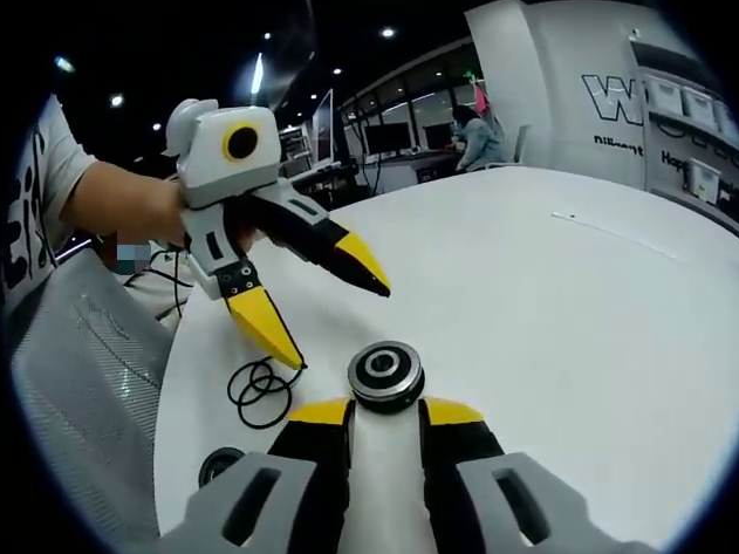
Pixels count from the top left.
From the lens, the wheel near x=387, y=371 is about 12 centimetres away.
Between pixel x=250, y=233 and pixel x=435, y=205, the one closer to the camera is pixel x=250, y=233.
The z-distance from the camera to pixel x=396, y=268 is 27 centimetres.
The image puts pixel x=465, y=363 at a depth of 14 centimetres.
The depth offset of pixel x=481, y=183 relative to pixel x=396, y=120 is -317 centimetres.
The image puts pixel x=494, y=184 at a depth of 55 centimetres.
